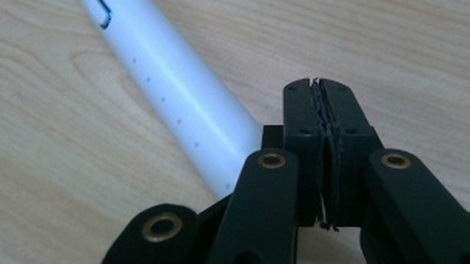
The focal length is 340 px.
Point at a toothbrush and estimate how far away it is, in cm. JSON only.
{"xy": [214, 128], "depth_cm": 9.4}
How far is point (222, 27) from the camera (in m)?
0.15
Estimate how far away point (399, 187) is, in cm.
6.3
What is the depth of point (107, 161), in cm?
12.7
